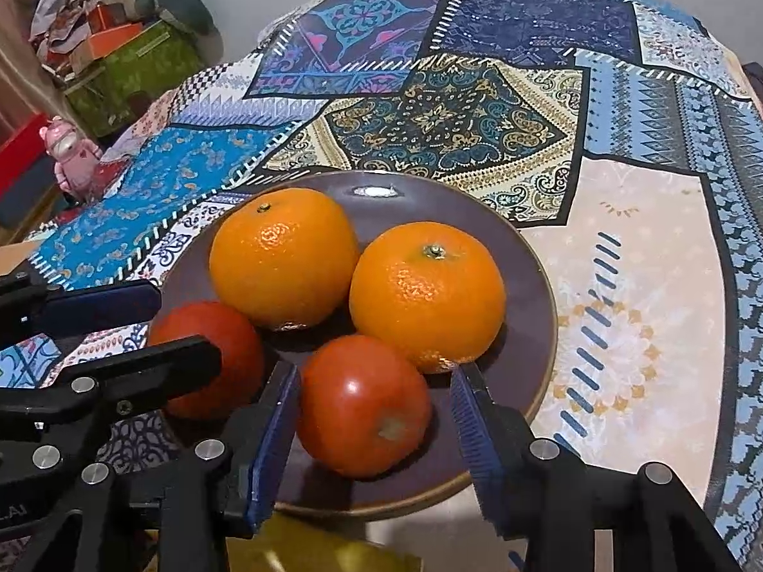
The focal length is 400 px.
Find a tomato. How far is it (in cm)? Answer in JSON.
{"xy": [365, 401], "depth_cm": 11.8}
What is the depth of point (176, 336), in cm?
13.7
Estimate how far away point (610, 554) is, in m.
0.099
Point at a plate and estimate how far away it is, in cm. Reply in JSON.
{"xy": [376, 201], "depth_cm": 22.5}
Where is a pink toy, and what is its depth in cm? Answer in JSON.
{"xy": [75, 154], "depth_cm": 72.0}
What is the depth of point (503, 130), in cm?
26.2
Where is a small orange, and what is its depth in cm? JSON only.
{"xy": [425, 291], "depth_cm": 14.3}
